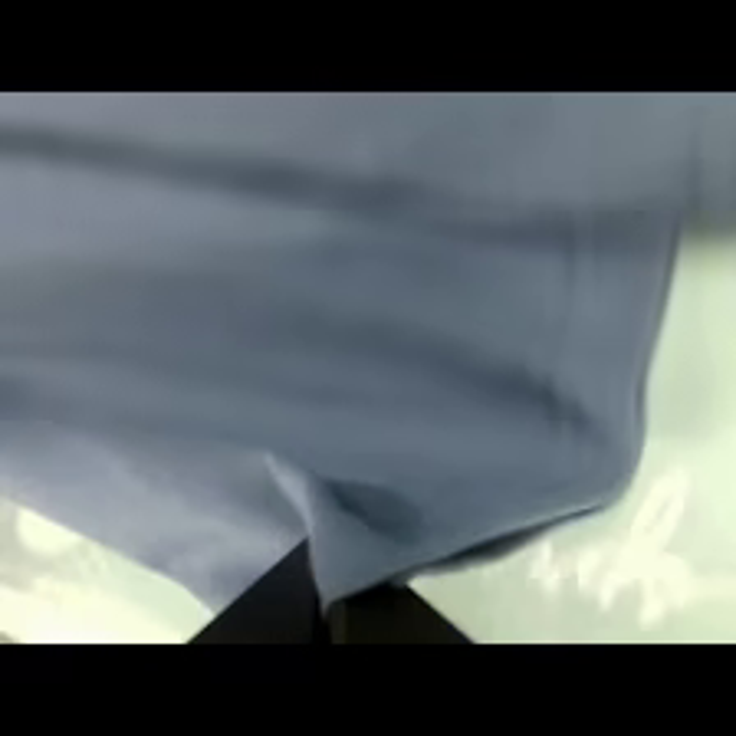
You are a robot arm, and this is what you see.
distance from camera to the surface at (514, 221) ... 0.180 meters
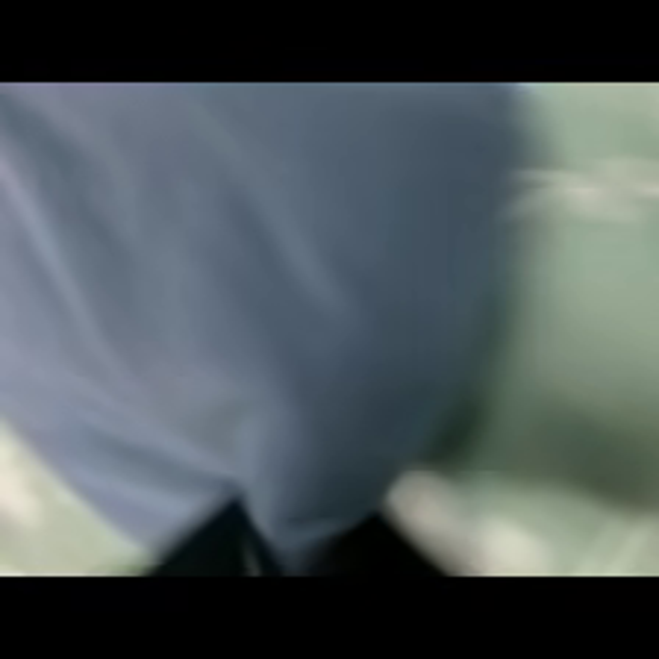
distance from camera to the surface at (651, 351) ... 0.116 meters
